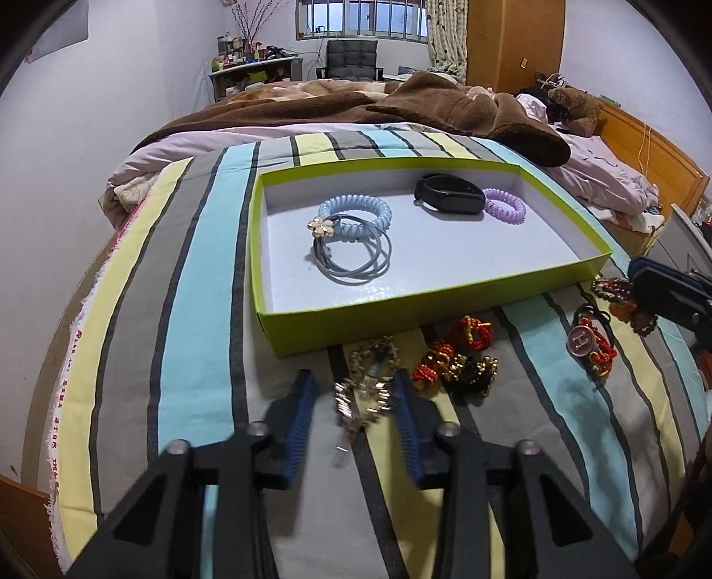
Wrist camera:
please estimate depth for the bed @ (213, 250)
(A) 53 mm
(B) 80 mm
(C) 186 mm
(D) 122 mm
C
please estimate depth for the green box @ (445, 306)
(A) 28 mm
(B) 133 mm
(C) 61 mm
B
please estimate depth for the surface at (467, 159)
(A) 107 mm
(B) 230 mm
B
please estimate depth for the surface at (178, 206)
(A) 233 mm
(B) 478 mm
A
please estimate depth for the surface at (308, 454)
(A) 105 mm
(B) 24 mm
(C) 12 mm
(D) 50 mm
A
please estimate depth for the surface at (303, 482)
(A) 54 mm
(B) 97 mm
B
